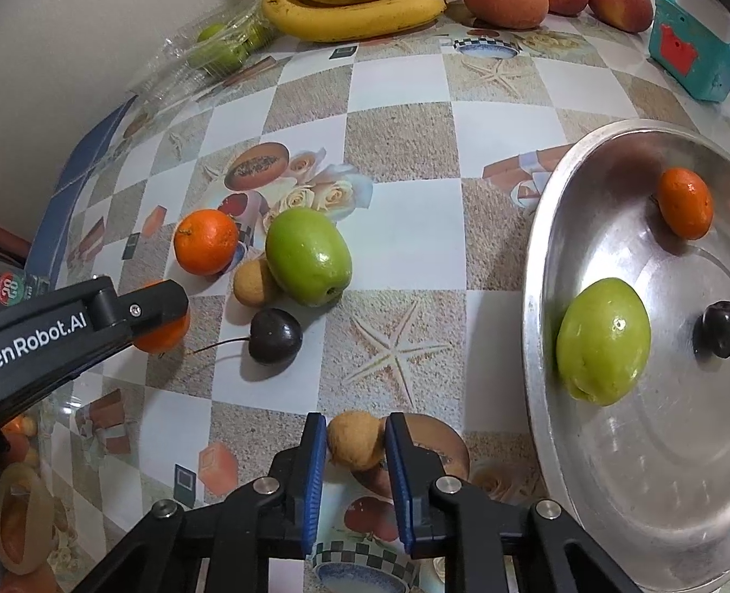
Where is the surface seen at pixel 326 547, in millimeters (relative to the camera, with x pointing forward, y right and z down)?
(121, -17, 115)

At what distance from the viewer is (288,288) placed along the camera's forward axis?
139mm

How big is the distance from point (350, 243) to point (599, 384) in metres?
0.13

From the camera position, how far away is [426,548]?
0.06 metres

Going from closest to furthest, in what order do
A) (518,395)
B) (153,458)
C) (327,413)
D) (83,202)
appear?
(518,395) → (327,413) → (153,458) → (83,202)

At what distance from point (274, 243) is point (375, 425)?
8.8cm

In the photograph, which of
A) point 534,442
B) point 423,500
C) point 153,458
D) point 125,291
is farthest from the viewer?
point 125,291

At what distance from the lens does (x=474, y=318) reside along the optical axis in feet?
0.45

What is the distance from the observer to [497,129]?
16.1 centimetres

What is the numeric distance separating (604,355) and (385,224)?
0.378 feet

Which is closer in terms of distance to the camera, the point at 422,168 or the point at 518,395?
the point at 518,395

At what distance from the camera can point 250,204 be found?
0.20m

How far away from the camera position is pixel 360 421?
0.11m

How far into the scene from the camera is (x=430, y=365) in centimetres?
13.8

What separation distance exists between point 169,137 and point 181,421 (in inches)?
10.39

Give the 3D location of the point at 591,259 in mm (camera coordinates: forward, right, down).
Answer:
(127, 103, -20)

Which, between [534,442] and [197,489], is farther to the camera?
[197,489]

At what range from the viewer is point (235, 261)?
0.19 m

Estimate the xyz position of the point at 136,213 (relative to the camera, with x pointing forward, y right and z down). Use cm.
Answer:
(24.3, -20.3, -8.2)

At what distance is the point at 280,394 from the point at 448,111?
0.604 ft

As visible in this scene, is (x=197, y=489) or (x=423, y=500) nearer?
(x=423, y=500)

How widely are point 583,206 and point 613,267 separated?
0.105ft

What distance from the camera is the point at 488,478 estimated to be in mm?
116
